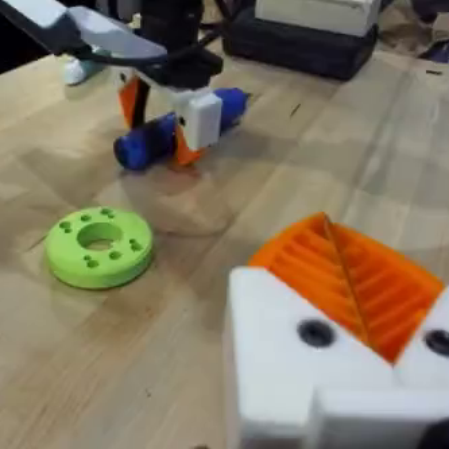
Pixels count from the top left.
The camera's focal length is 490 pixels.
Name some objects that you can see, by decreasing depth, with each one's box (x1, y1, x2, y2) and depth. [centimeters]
- black case: [222, 8, 378, 80], 78.0 cm
- lime green disc: [46, 208, 152, 290], 42.1 cm

